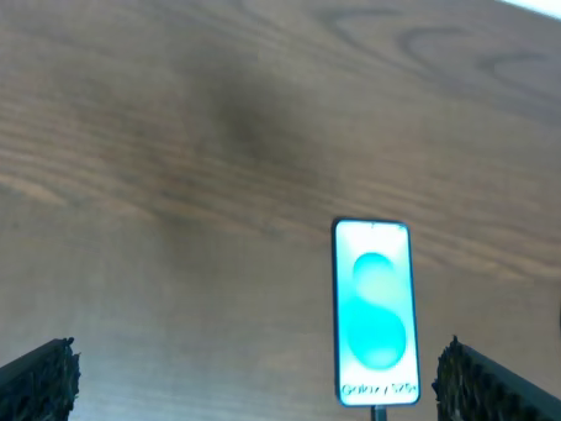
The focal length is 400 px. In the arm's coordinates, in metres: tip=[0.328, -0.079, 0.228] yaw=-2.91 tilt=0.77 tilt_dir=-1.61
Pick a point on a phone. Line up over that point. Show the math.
Phone: at (376, 350)
Going straight down, the gripper lands at: (183, 343)
Gap right in the image ~ 0.162 m
Gap up in the image ~ -0.004 m
Image right, in the arm's axes = (cos(yaw), sin(yaw)) = (cos(-2.91), sin(-2.91)) = (-0.973, -0.230)
Image up, in the arm's axes = (-sin(yaw), cos(yaw)) = (0.230, -0.973)
Move = gap right * image right + gap up * image up = 0.162 * (-0.973, -0.230) + (-0.004) * (0.230, -0.973) = (-0.159, -0.033) m
Goal = tip + move = (0.328, -0.079) + (-0.159, -0.033) = (0.169, -0.112) m
Distance to move = sqrt((-0.159)**2 + (-0.033)**2) = 0.162 m
Already lined up (within 0.02 m)? 0.162 >= 0.02, so no
